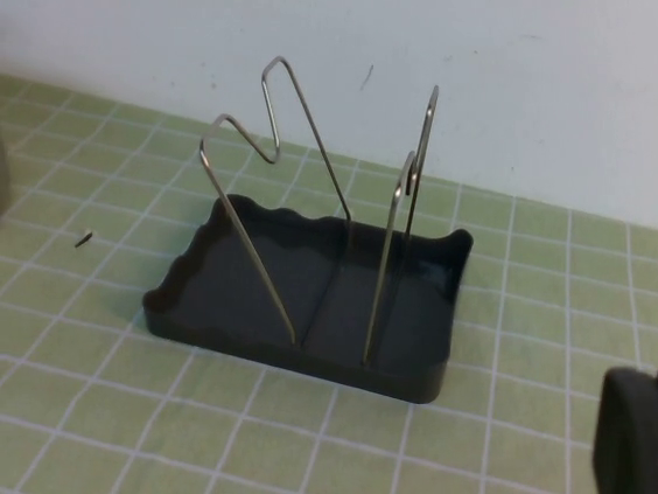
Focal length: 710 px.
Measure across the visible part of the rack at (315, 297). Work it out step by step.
Actual size: about 20.9 cm
Edges: (216, 190), (467, 255)
Apparent size = sqrt((467 - 216)^2 + (255 - 190)^2) = 259 px
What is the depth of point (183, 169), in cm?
61.4
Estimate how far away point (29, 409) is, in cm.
41.4
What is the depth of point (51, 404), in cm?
41.8
